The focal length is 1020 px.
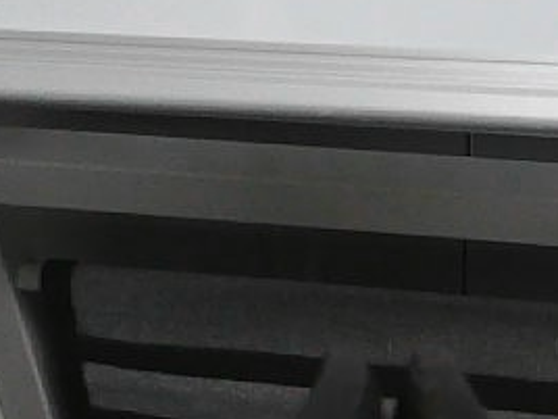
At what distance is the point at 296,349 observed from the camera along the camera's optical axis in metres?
0.388

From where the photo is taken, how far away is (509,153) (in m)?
0.302

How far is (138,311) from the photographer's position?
39.1cm

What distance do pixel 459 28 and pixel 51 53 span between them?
0.365 feet

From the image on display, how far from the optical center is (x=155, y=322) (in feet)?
1.288

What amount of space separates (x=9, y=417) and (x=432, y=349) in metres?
0.177

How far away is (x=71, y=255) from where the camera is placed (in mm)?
383

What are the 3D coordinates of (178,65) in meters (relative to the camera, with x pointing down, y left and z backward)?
(-0.039, 0.027, -0.279)

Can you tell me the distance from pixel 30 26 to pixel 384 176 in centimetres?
11.0

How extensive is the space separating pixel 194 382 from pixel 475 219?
0.143m

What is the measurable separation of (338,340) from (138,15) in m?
0.155

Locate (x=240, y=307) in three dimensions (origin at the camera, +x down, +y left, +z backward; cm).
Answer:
(3.5, 1.4, -38.2)

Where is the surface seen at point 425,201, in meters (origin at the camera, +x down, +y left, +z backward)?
(-0.002, -0.045, -0.315)

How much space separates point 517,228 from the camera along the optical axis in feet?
1.035

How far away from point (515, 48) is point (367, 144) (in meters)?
0.064

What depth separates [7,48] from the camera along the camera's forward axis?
0.946 feet

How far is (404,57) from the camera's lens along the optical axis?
266 millimetres

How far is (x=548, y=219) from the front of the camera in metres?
0.311
